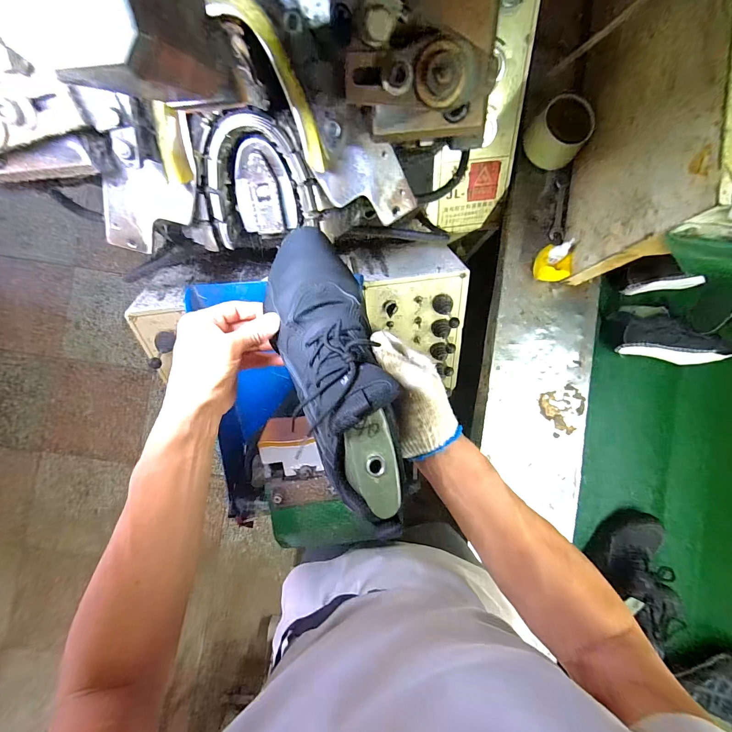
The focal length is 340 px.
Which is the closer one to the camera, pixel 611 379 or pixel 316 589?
pixel 316 589

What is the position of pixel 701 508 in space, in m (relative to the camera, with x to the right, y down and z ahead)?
(0.820, 0.349, 0.833)

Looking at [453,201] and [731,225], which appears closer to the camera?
[731,225]

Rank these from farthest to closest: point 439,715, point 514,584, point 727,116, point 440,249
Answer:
point 440,249 > point 727,116 > point 514,584 > point 439,715

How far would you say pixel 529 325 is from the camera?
77.4 cm

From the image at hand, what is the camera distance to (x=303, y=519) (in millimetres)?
442

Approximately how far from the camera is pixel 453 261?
0.701m

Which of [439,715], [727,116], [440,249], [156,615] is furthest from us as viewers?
[440,249]

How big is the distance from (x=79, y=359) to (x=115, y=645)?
1518mm

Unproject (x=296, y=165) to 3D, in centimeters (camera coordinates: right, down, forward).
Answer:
(-7.6, -22.1, 37.6)

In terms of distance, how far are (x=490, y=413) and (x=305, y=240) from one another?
58.8cm

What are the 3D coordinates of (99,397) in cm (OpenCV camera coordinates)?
(-111.3, 13.3, 142.4)

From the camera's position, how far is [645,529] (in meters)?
0.743

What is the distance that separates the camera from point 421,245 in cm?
78.0

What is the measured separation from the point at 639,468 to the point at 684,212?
0.625 m

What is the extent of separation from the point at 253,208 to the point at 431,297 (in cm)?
38.9

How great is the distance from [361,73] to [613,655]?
1.690 ft

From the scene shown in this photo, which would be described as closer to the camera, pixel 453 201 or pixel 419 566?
pixel 419 566

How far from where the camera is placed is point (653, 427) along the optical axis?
32.72 inches

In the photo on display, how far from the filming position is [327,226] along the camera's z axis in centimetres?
41.7

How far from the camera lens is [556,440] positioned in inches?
30.06

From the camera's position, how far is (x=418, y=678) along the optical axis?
25.0cm

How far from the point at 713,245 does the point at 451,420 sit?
53.2 centimetres
